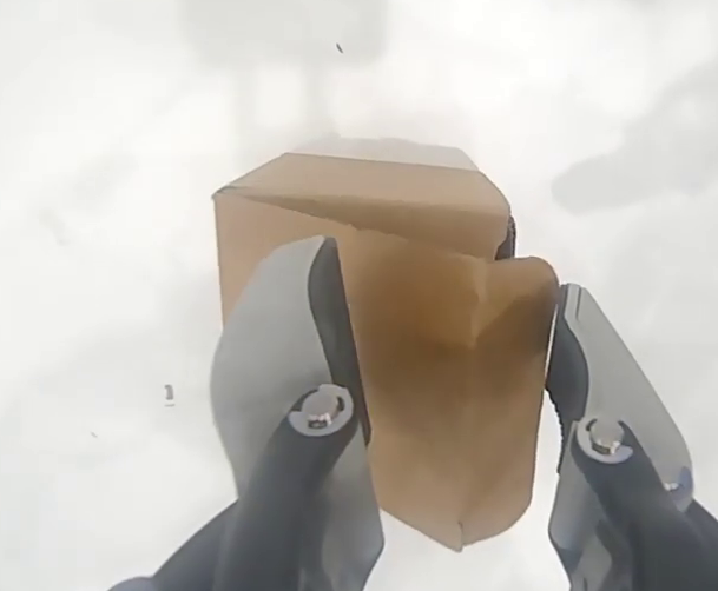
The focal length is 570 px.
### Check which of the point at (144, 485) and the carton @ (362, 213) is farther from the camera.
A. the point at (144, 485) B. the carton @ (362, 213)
A

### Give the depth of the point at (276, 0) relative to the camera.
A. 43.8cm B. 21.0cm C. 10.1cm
B

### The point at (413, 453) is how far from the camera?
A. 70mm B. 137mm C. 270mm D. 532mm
B

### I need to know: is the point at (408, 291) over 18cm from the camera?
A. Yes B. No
B

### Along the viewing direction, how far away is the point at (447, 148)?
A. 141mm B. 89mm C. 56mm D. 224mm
D

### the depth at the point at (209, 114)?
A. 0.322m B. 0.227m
B

